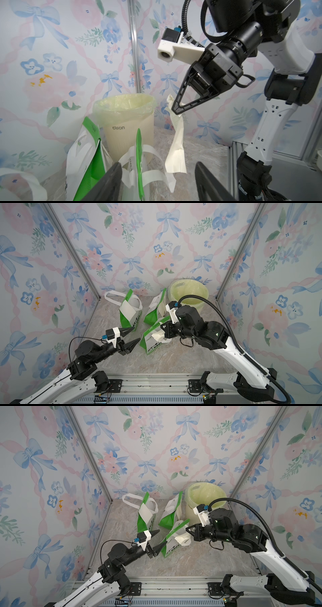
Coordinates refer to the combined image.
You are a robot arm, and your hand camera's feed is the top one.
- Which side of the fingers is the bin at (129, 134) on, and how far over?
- 118 millimetres to the left, more or less.
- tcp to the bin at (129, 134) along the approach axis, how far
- Something like 287 millimetres.
